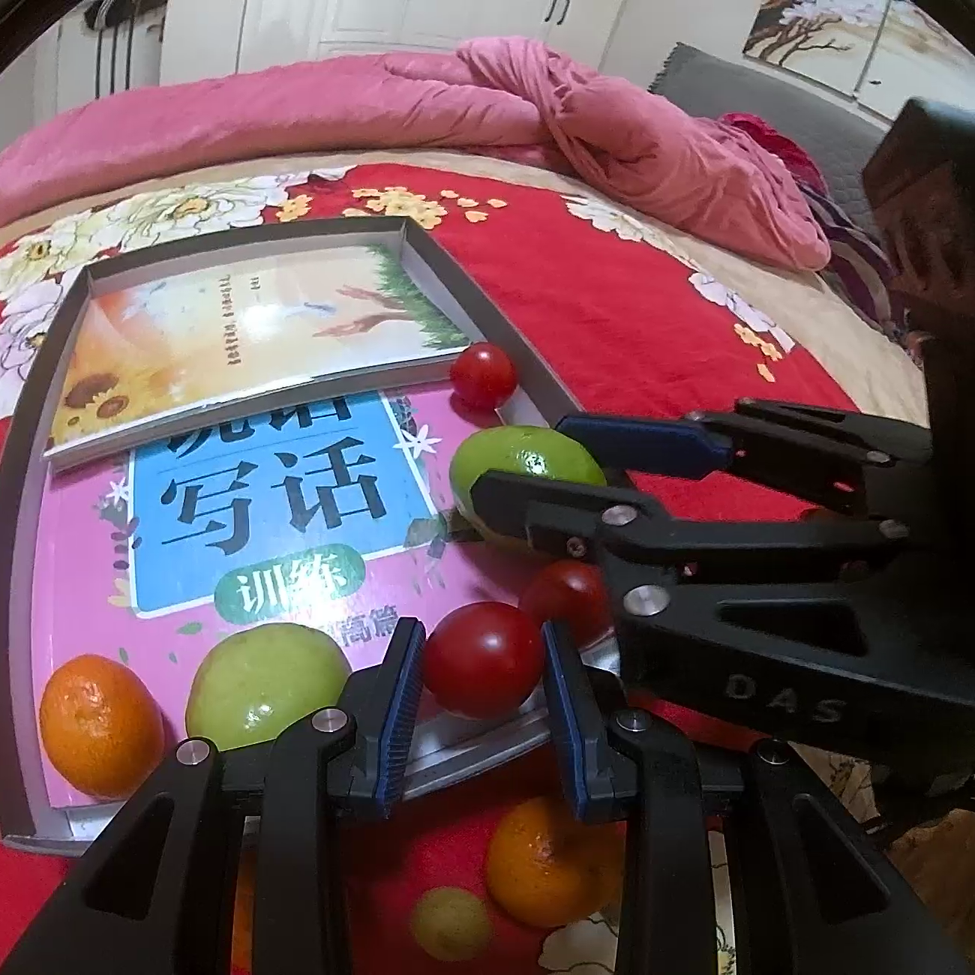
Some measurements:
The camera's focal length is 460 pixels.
For the log: distance between the orange at x=553, y=868 and the red floral bedspread at x=631, y=323? A rough figure will do.
=> About 12 in
For a two-finger grasp, how wide is the tomato at x=481, y=658? A rough figure will do.
=> About 1 in
